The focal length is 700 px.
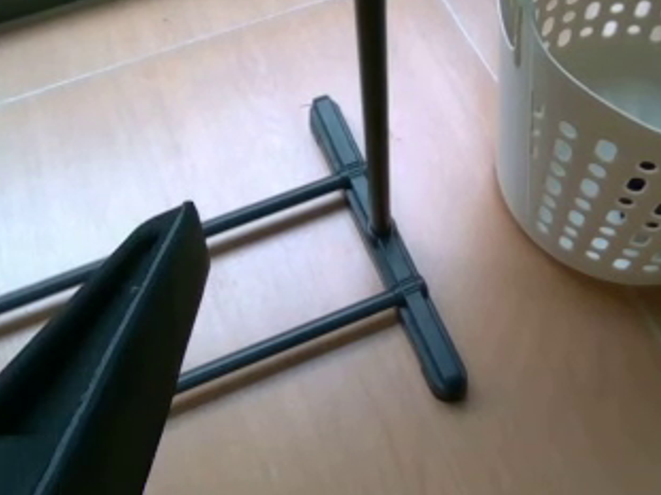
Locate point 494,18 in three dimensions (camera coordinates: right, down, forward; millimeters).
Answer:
(227, -317, 939)

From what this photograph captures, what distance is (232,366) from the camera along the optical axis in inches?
28.89

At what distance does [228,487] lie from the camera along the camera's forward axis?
69.6 cm

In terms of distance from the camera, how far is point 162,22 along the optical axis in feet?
3.19

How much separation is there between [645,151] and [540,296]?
0.935 ft

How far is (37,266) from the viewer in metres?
0.83

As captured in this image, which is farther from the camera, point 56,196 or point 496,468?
point 56,196

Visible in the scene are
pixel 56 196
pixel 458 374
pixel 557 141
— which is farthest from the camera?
pixel 56 196

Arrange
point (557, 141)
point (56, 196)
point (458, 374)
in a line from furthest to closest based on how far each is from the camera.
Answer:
1. point (56, 196)
2. point (458, 374)
3. point (557, 141)

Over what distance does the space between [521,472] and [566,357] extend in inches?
5.31

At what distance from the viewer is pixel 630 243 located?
0.65 meters

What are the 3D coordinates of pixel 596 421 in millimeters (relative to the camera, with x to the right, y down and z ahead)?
(278, 182, 694)

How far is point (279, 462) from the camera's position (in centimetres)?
70.3

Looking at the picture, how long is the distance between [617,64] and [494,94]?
0.16 meters

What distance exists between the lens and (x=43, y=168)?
885 mm

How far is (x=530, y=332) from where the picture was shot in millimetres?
744

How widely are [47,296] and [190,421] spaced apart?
0.21 metres

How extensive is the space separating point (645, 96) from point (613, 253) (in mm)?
283

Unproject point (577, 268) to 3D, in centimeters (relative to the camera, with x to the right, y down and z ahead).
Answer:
(27.5, 2.3, 74.5)

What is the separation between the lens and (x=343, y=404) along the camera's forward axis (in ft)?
2.38

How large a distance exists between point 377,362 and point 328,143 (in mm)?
274

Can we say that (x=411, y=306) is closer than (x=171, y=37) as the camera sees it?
Yes
